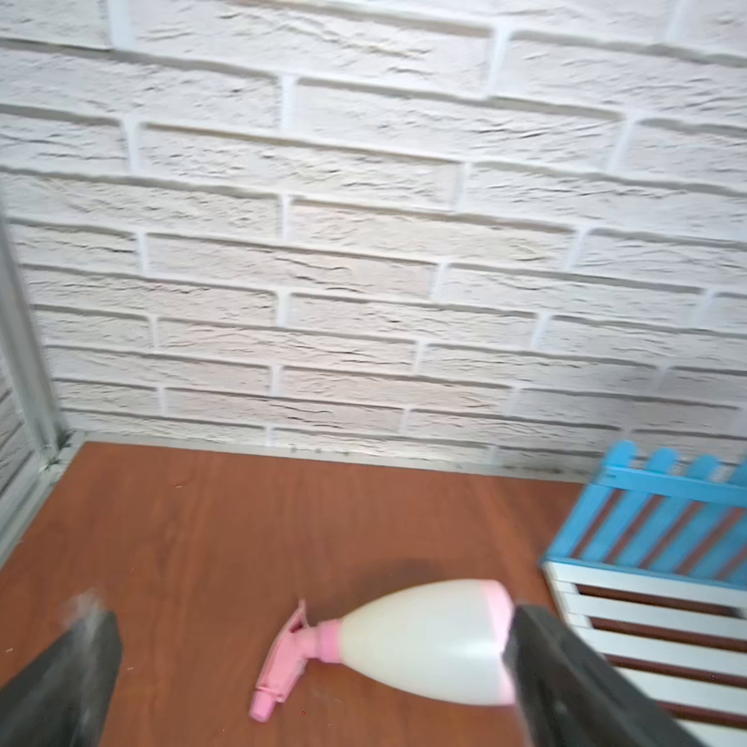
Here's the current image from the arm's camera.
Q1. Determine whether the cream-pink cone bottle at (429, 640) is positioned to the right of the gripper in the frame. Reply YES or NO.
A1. YES.

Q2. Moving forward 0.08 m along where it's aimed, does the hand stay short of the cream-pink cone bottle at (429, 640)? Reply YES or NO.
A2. YES.

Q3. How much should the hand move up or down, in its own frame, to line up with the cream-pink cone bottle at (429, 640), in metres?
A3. Down 0.219 m.

